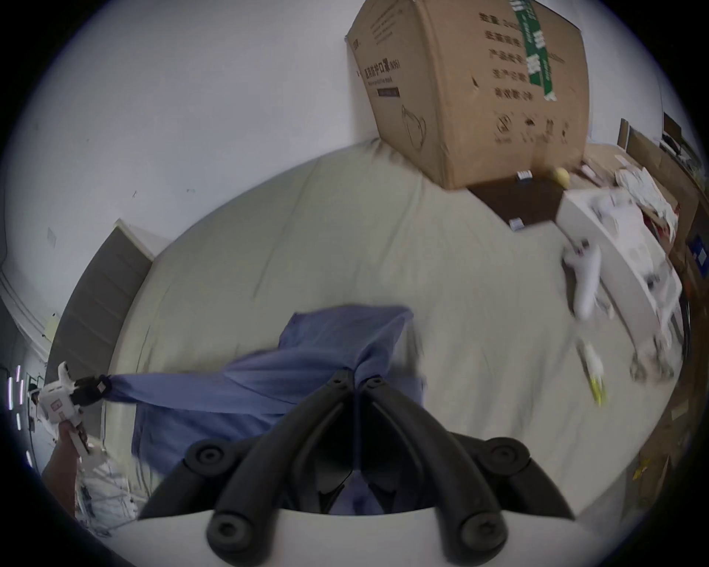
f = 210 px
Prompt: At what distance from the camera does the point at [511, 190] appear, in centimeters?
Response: 33.9 centimeters

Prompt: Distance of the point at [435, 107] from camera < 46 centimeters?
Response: yes

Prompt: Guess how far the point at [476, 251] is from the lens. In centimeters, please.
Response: 27.8 centimeters

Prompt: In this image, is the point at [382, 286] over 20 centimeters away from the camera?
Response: yes

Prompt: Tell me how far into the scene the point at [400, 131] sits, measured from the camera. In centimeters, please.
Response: 50.1 centimeters

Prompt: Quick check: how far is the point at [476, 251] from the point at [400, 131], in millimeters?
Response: 458 millimeters

